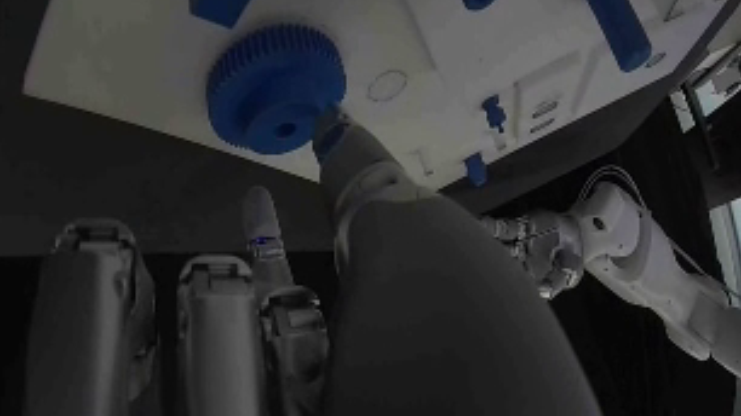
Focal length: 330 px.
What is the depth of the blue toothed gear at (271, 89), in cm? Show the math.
Actual size ~ 5.3 cm
Edges: (231, 143), (316, 31)
Apparent size = sqrt((316 - 231)**2 + (143 - 31)**2) = 141 px
Depth = focal length * actual size / apparent size = 330 * 5.3 / 141 = 12.4 cm
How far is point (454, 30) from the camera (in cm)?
11.9
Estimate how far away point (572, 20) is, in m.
0.126
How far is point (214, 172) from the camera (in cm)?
19.5
